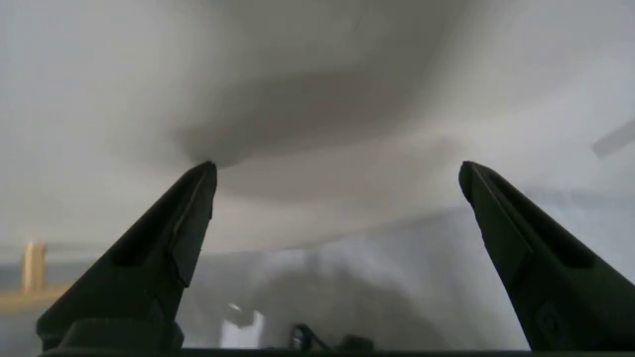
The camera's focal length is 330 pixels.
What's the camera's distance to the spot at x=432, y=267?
624 millimeters from the camera.
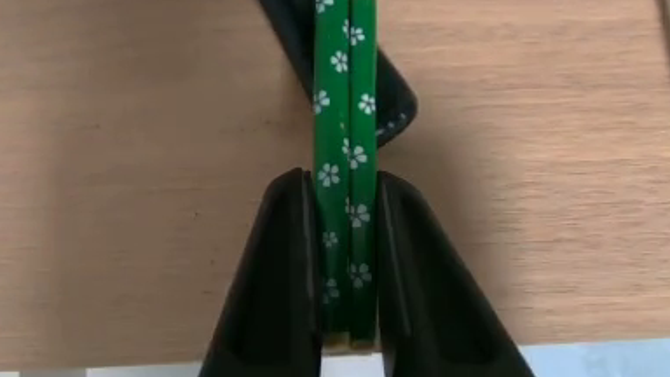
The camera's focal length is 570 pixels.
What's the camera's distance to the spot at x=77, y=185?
139 millimeters from the camera.
